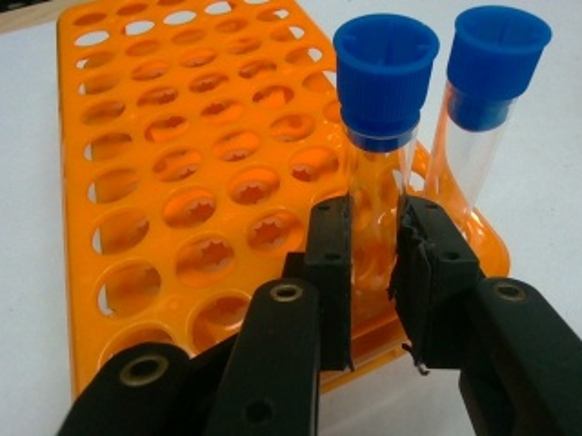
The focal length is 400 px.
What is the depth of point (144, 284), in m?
0.12
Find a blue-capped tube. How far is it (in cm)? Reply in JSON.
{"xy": [501, 35], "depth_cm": 7.4}
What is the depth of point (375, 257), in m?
0.09
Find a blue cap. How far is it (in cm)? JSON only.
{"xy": [386, 44], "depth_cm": 5.7}
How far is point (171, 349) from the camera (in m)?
0.06
